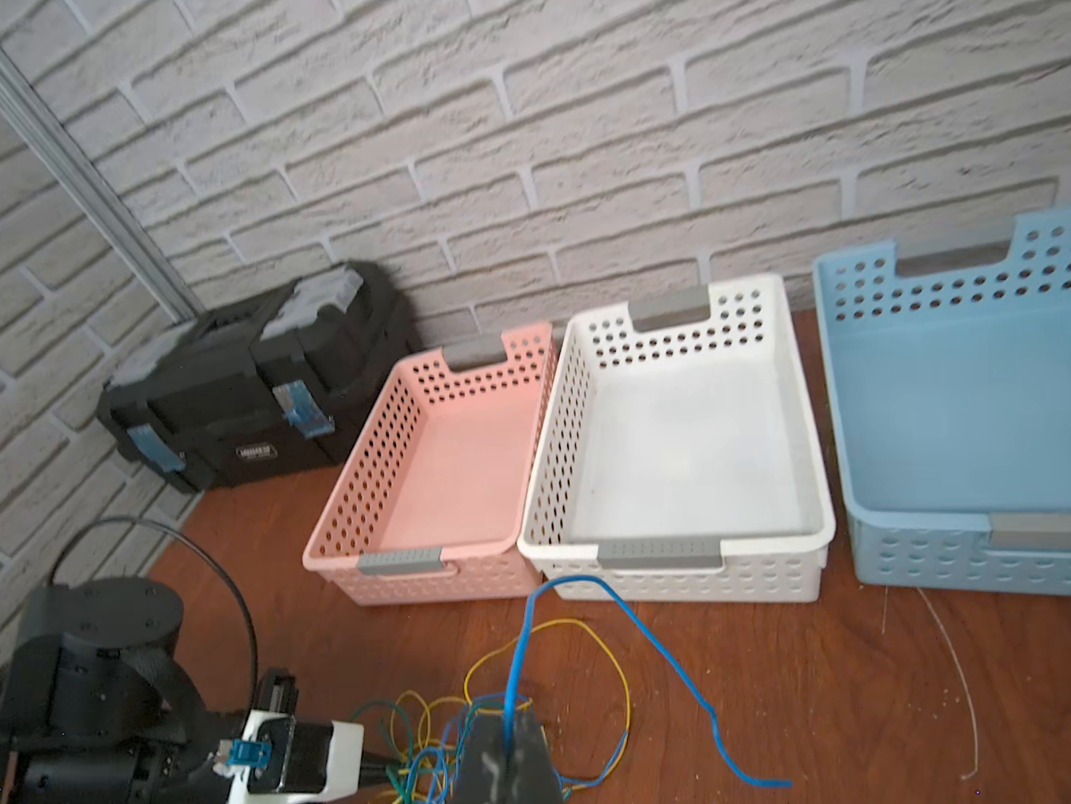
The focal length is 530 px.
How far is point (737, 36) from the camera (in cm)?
46.9
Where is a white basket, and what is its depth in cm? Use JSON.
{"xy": [677, 491], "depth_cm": 47.3}
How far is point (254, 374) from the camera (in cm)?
60.4
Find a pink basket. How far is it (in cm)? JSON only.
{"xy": [451, 557], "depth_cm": 40.8}
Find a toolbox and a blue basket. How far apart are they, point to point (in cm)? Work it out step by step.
Toolbox: pixel (246, 396), depth ≈ 63.0 cm
Blue basket: pixel (1061, 392), depth ≈ 41.0 cm
Offset in the image plane ≈ 74.1 cm
Depth offset = 63.0 − 41.0 = 22.0 cm
Total distance = √(offset in the image plane² + depth offset²) = √(74.1² + 22.0²) = 77.3 cm
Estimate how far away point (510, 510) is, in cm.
53.2
